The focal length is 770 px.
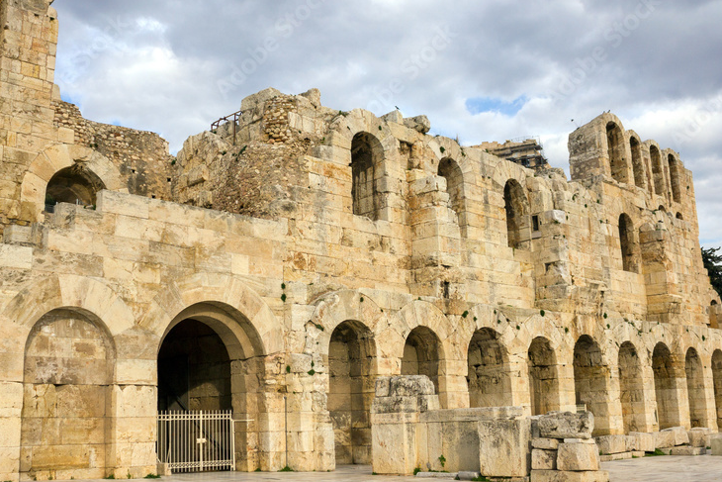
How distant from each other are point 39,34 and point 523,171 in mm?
14619

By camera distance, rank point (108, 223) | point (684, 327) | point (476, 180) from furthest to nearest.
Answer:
point (684, 327)
point (476, 180)
point (108, 223)

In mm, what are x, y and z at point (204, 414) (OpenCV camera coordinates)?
(-3193, 3524, 15627)

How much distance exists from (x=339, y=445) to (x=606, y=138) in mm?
17682

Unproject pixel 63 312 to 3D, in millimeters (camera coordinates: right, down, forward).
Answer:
(-4881, 1170, 12518)

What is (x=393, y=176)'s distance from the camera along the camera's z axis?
19.6m

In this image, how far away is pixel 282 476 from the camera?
13135 millimetres

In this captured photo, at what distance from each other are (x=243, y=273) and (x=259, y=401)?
2.46m

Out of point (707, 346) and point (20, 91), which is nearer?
point (20, 91)

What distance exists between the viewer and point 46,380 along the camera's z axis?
12224 millimetres

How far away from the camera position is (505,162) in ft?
77.2

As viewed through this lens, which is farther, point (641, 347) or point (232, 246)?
point (641, 347)

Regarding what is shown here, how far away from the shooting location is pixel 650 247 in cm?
2804

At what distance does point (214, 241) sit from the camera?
48.0 ft

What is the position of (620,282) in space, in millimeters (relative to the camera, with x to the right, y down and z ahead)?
(8899, 1426, 26897)

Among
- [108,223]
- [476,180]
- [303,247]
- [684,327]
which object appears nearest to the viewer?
[108,223]

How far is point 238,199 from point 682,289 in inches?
751

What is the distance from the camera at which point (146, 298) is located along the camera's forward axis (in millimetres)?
13405

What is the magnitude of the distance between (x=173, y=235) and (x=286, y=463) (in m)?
4.76

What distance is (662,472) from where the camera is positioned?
13.3m

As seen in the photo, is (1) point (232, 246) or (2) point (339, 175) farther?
(2) point (339, 175)

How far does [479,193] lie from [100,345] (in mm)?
12272

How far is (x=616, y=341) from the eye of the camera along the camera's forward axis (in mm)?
23219
